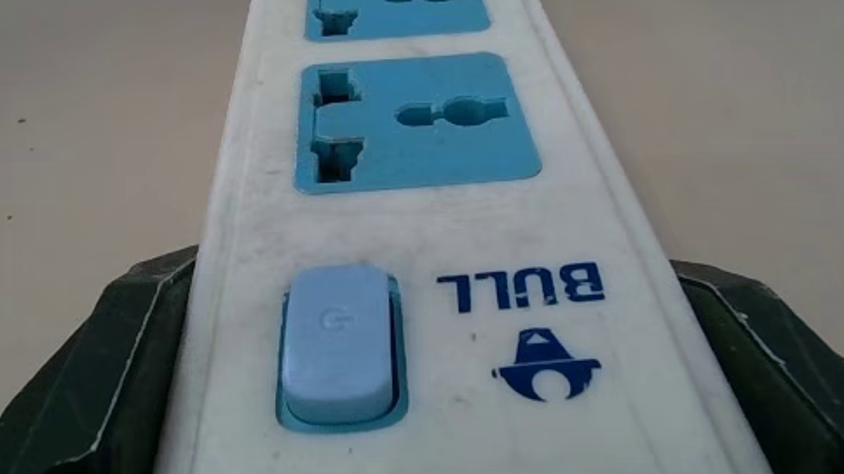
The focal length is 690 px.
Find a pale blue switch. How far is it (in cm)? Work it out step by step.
Position in the image: (337, 342)
Opposite edges: (283, 344), (393, 344)
Apparent span = 393 − 283 = 110 px
True span ≈ 1.1 cm
Depth = focal length × true span ÷ apparent span = 690 × 1.1 ÷ 110 = 6.9 cm
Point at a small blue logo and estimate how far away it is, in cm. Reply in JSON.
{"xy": [539, 352], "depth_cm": 6.9}
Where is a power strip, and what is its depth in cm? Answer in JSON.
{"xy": [447, 365], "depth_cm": 6.8}
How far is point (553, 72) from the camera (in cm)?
10.9
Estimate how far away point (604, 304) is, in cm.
7.2
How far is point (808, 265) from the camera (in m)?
0.115
